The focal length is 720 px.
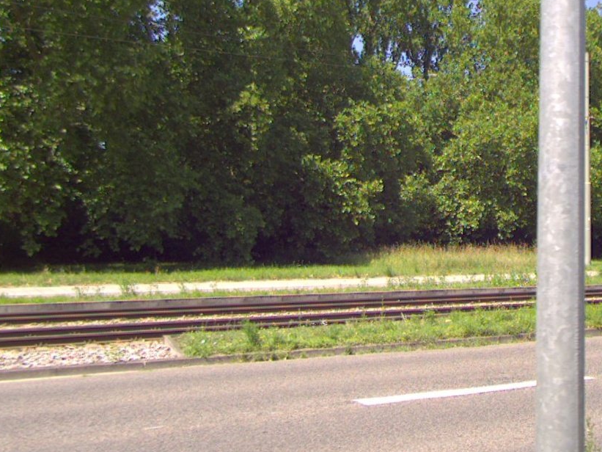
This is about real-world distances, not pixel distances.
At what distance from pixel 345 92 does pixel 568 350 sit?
27895 millimetres

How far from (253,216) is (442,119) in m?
30.2

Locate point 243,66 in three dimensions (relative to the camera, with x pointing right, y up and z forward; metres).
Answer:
(-2.39, 6.59, 31.86)

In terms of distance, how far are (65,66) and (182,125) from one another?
5794mm

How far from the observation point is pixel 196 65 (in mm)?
34858

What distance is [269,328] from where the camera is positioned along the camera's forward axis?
10573 mm

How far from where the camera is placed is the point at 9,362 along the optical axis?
906 cm

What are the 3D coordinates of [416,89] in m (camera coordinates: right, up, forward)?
(8.96, 10.17, 55.17)

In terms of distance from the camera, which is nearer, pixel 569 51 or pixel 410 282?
pixel 569 51

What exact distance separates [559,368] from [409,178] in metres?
45.4

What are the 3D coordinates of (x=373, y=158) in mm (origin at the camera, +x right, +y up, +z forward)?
(4772, 4197, 46529)

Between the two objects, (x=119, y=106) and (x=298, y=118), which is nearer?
(x=119, y=106)

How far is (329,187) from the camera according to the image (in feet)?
118

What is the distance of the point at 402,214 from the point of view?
144ft

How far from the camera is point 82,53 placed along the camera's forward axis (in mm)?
23501

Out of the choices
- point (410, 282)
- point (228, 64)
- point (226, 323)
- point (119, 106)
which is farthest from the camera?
point (228, 64)

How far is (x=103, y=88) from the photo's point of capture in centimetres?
2427

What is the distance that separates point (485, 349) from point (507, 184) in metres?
48.1

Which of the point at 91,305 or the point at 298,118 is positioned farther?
the point at 298,118

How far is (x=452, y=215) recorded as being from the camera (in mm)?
51893

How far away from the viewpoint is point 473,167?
59.8 metres

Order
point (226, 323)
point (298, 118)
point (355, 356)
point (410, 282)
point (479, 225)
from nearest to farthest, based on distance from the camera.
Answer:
point (355, 356), point (226, 323), point (410, 282), point (298, 118), point (479, 225)

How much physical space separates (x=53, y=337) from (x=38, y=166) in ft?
58.9
